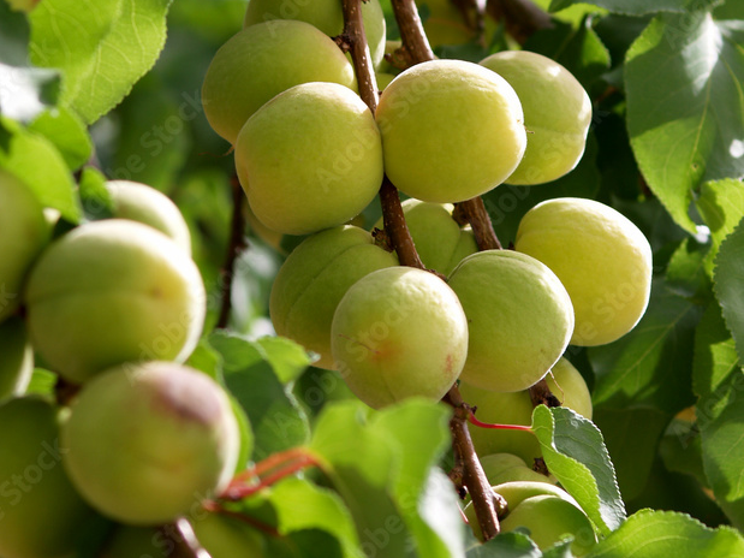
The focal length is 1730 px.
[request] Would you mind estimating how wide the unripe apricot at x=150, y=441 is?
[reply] Best guess: 1.4 in.
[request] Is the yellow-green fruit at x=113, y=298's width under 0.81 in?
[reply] nope
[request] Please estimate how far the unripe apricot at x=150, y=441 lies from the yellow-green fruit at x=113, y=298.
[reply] roughly 1.3 in
